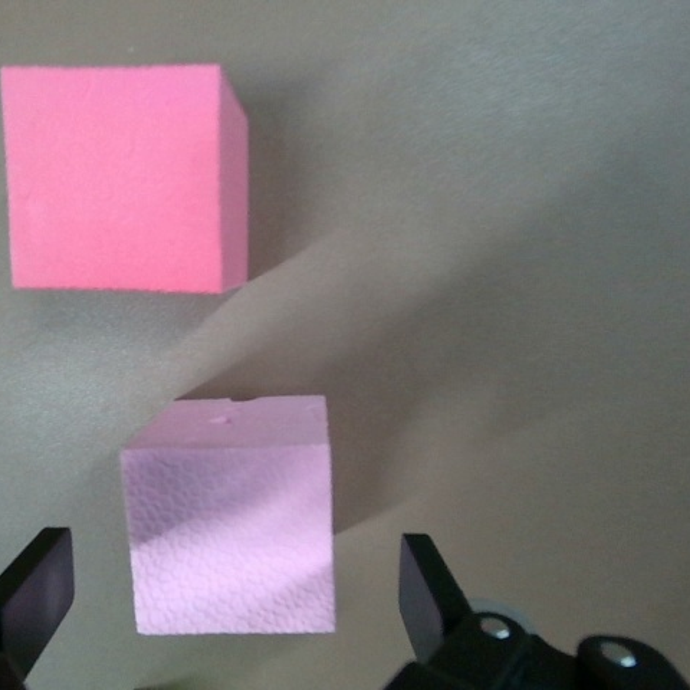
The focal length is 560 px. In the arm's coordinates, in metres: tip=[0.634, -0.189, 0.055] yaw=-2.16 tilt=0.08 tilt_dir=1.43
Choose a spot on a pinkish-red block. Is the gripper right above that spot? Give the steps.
Pinkish-red block: at (122, 177)
Where the gripper would land: (236, 561)
Offset right in the image ≈ -0.027 m
Offset up in the image ≈ 0.111 m
Image right, in the arm's axes = (cos(yaw), sin(yaw)) = (cos(-2.16), sin(-2.16)) = (-0.556, -0.831)
Image up, in the arm's axes = (-sin(yaw), cos(yaw)) = (0.831, -0.556)
Move = offset right × image right + offset up × image up = -0.027 × (-0.556, -0.831) + 0.111 × (0.831, -0.556) = (0.107, -0.039) m
Target = tip + move = (0.634, -0.189) + (0.107, -0.039) = (0.741, -0.228) m
Length of the move = √(0.107² + (-0.039)²) = 0.114 m
Lined up (within 0.02 m)? 0.114 ≥ 0.02, so no
